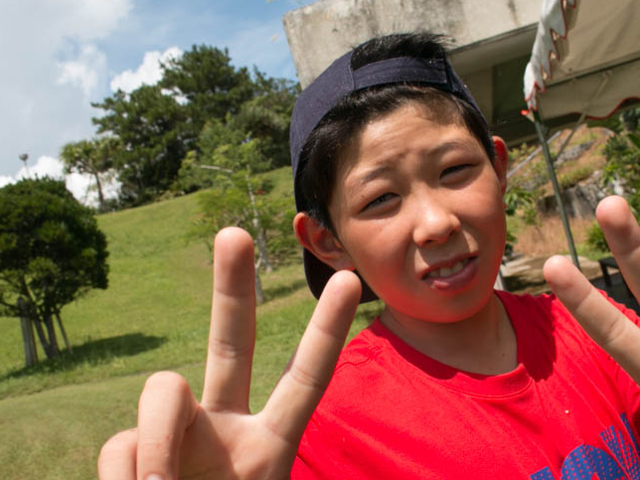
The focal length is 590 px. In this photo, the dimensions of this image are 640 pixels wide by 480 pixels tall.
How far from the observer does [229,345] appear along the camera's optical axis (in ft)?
2.62

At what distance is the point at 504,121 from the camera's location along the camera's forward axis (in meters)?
6.54

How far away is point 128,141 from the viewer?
4410 centimetres

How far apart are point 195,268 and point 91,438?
15.0 meters

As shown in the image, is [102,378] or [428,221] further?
[102,378]

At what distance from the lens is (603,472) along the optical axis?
38.2 inches

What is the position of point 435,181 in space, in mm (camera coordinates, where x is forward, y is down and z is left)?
(1031, -103, -204)

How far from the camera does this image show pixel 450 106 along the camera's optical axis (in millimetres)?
1151

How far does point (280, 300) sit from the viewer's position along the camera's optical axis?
1572 centimetres

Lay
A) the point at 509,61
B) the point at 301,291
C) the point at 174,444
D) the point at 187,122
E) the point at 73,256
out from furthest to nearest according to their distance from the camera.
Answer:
the point at 187,122 → the point at 301,291 → the point at 73,256 → the point at 509,61 → the point at 174,444

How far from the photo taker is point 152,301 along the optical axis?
58.3 ft

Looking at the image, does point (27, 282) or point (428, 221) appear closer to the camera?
point (428, 221)

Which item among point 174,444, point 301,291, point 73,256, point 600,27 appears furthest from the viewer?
point 301,291

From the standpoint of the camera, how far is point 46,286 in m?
12.6

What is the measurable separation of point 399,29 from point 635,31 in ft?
6.92

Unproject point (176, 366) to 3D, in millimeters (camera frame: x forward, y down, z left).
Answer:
(10102, 2163, 2448)

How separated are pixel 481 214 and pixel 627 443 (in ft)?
1.63

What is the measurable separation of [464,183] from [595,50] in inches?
150

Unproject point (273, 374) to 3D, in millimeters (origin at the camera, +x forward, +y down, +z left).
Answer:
(7603, 1744, 596)

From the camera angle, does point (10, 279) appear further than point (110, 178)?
No

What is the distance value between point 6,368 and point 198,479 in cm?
1426

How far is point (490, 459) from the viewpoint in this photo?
94 cm

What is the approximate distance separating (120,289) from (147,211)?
36.8 feet
